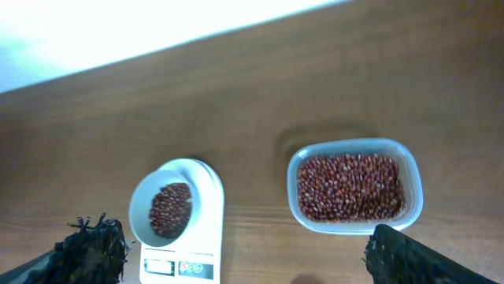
To bring the jaws onto the scale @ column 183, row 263 vertically in the wrist view, the gripper should travel 29.2 centimeters down.
